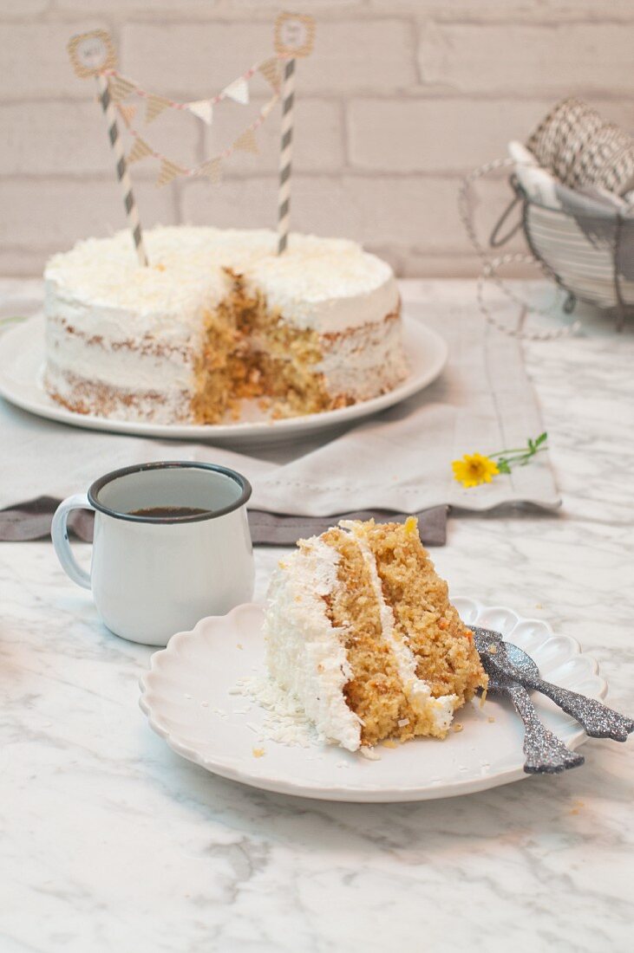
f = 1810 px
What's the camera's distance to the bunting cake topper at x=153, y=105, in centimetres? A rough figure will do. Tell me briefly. Estimated at 119 centimetres.
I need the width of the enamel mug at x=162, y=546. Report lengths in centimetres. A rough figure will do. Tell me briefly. About 8 centimetres, judging by the image.
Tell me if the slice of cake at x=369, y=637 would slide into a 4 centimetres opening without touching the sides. no
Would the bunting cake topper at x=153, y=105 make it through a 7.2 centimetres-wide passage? no
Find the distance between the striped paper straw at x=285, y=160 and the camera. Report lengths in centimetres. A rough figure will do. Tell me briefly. Approximately 126 centimetres.
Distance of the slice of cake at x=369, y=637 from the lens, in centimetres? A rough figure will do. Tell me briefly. About 76 centimetres from the camera.
